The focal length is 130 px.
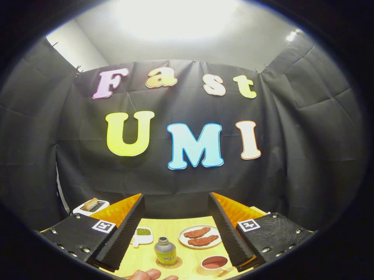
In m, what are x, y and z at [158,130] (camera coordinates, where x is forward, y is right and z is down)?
(0.694, -0.156, -0.064)

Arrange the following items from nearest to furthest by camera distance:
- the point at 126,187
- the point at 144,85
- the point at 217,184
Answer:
the point at 126,187 < the point at 217,184 < the point at 144,85

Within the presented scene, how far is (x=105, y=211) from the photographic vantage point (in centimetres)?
8.0

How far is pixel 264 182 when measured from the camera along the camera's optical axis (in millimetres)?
730

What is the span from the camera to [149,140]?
0.672 m

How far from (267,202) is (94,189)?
119.8 centimetres

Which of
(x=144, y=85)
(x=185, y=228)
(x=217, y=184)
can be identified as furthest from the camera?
(x=144, y=85)

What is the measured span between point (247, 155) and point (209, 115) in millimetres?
377

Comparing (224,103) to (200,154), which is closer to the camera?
(200,154)

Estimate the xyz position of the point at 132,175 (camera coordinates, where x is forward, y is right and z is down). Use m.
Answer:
(0.622, -0.292, 0.221)

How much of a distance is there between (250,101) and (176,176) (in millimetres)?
818

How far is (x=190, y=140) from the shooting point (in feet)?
2.304

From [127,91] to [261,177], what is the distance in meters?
1.130

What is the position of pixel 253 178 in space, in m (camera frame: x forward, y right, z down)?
(0.721, 0.440, 0.280)

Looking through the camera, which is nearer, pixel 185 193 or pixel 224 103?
pixel 185 193

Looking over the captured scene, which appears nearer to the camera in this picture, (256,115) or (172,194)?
(172,194)

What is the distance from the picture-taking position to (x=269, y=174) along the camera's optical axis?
74.5cm

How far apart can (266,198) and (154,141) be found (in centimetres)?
91.1

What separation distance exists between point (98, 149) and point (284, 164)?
1.270 meters

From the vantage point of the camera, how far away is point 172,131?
27.59 inches

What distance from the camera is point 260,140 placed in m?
0.790

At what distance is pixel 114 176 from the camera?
1.985 feet

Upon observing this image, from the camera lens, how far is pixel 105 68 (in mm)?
753
